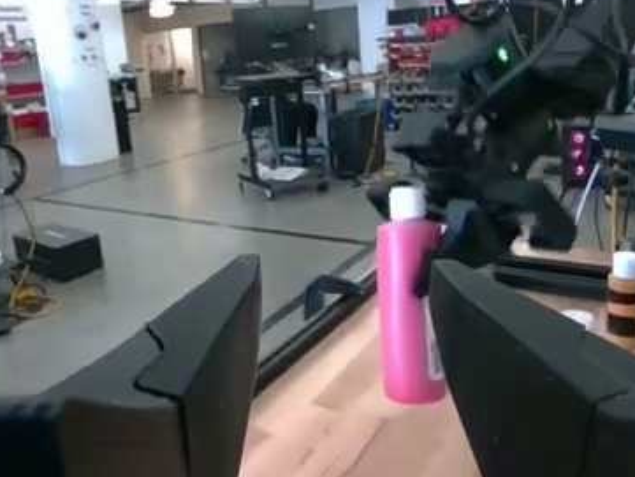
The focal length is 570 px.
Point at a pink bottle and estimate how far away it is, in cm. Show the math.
Position in the image: (408, 234)
Edges: (406, 187), (413, 403)
Size in pixels = sqrt((413 - 406)^2 + (403 - 187)^2) = 216 px
Physical size: about 15.4 cm
Depth = focal length * physical size / size in pixels = 570 * 15.4 / 216 = 40.6 cm
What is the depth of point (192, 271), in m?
2.856
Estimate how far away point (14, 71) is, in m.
5.263
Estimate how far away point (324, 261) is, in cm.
273.4
